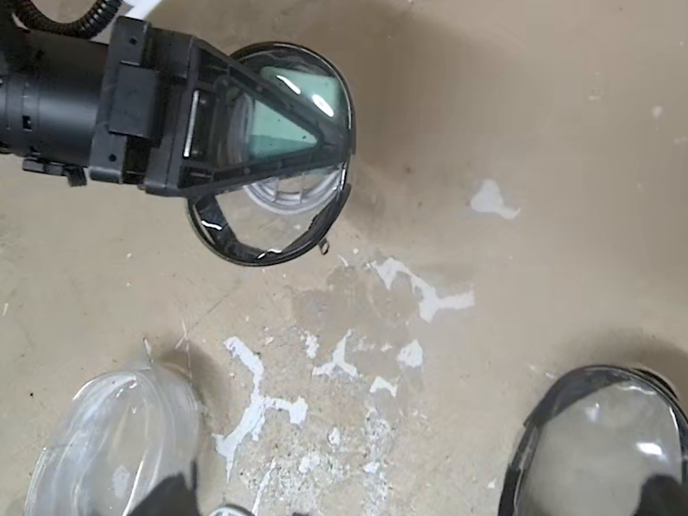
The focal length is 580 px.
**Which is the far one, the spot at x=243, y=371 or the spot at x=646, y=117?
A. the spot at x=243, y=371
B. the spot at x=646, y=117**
A

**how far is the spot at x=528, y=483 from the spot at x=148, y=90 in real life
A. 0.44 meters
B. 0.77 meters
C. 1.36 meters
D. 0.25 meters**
D

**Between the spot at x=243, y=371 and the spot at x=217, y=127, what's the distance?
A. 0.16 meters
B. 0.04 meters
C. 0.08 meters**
A

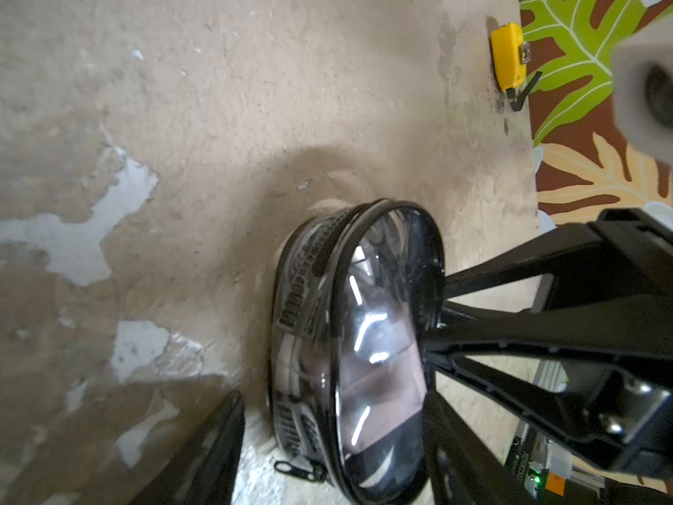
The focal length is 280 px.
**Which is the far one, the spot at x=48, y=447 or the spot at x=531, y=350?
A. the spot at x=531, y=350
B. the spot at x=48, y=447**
A

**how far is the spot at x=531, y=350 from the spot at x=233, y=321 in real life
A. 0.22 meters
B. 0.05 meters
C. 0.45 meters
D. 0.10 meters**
D

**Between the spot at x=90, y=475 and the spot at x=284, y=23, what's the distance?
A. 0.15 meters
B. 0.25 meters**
A

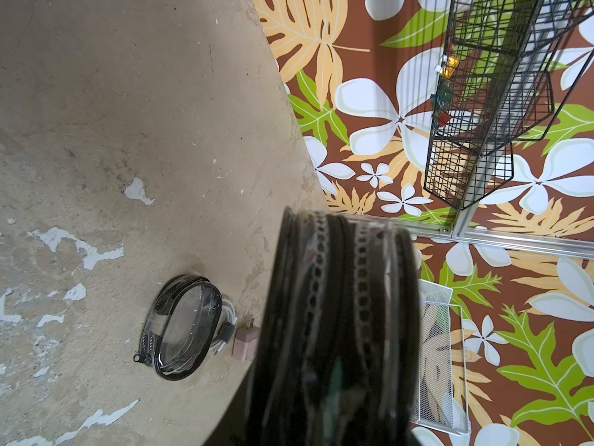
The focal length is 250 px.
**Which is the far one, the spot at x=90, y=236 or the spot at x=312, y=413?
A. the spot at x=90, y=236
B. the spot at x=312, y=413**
A

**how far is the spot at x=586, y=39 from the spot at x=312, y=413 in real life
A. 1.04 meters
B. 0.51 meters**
B

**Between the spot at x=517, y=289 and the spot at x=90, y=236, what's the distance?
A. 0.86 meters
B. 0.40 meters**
A

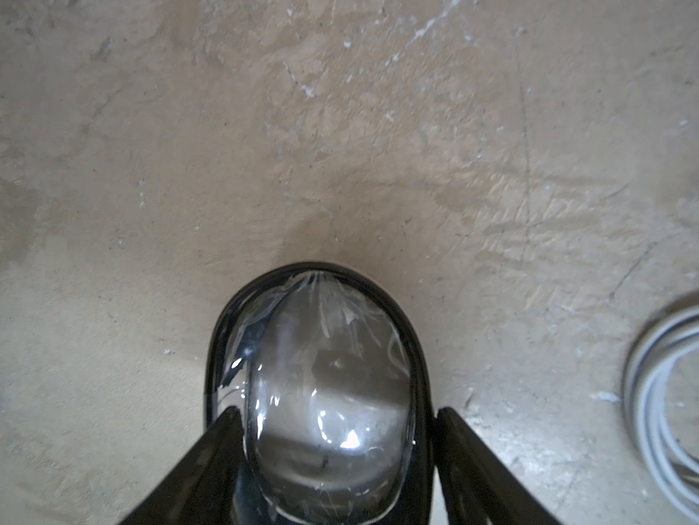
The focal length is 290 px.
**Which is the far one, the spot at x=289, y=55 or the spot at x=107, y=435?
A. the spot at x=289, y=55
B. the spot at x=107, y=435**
B

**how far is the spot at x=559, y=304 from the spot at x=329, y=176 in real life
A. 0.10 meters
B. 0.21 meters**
A

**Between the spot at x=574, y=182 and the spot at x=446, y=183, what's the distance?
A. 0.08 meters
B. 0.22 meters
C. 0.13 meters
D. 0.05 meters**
D

